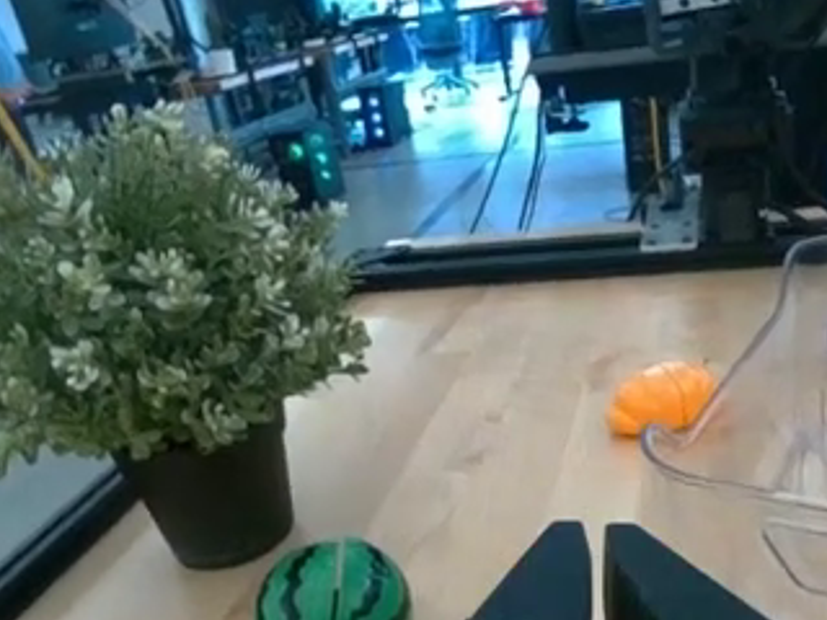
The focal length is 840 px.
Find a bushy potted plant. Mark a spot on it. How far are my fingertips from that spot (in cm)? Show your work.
Where the fingertips would meet: at (601, 567), depth ≈ 11.0 cm
Bushy potted plant: at (135, 288), depth ≈ 34.1 cm
Ahead = object depth − fingertip depth = 34.1 − 11.0 = 23.1 cm
Right of the fingertips ≈ -16.9 cm
Down from the fingertips ≈ -7.4 cm
Straight-line distance = √(ahead² + right² + down²) = √(23.1² + (-16.9)² + (-7.4)²) = 29.6 cm
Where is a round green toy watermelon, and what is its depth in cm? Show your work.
Pixel: (337, 610)
Edge pixels: (257, 616), (409, 616)
Size in pixels = 409 − 257 = 152 px
Actual size ≈ 5.8 cm
Distance = focal length × actual size ÷ size in pixels = 840 × 5.8 ÷ 152 = 32.1 cm
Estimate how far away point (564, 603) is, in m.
0.08
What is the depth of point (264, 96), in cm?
458.3
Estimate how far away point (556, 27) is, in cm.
120.8
